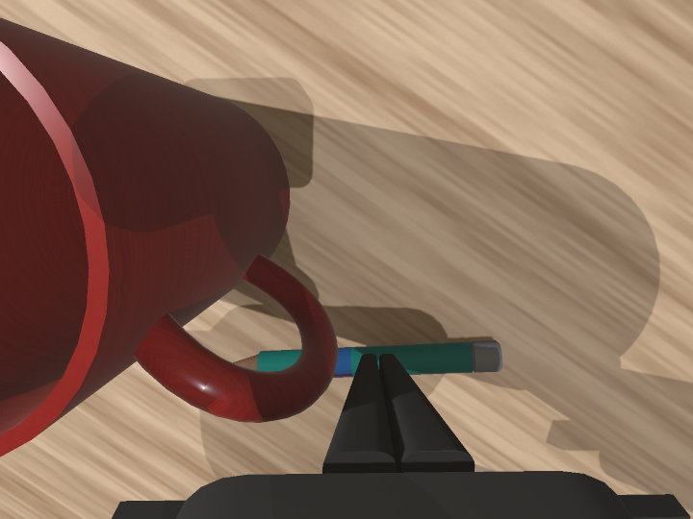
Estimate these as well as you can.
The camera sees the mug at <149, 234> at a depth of 7.7 cm.
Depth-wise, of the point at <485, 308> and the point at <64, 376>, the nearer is the point at <64, 376>.
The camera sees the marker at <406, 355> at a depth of 17.3 cm.
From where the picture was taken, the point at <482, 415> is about 18.4 cm away.
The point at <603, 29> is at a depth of 15.4 cm.
